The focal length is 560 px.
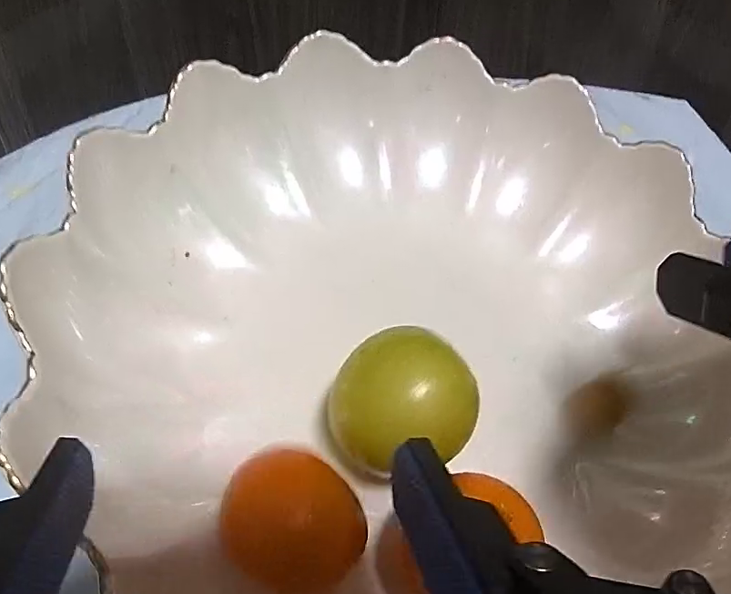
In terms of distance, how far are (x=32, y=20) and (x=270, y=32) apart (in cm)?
21.8

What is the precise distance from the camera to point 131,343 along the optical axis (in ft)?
0.611

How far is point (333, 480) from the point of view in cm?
14.9

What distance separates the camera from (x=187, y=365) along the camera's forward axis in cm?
19.9

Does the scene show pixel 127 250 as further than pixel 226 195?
No

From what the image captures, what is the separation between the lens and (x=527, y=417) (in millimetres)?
212

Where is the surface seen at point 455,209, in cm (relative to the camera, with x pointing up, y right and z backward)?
(4.2, 4.4, -26.6)

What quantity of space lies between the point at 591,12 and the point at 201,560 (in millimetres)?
505

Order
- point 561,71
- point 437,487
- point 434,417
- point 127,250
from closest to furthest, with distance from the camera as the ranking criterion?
1. point 437,487
2. point 434,417
3. point 127,250
4. point 561,71

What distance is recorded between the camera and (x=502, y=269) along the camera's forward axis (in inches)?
10.05

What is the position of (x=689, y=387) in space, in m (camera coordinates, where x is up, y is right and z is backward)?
(-0.035, 0.136, -0.202)

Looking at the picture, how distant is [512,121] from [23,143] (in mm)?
312

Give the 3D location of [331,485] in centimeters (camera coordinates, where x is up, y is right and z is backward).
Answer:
(-5.1, -0.8, -14.7)

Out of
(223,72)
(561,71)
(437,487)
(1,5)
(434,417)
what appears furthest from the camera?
(561,71)

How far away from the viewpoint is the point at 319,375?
21.2 cm

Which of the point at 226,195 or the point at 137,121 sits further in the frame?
the point at 137,121

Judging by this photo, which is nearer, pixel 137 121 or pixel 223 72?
pixel 223 72

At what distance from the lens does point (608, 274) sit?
0.247m

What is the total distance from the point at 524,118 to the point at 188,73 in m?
0.158

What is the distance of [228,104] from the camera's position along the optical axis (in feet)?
0.744

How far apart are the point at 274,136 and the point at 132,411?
0.442ft

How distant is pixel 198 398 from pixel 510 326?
13.3 cm

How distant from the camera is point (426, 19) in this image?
1.832ft
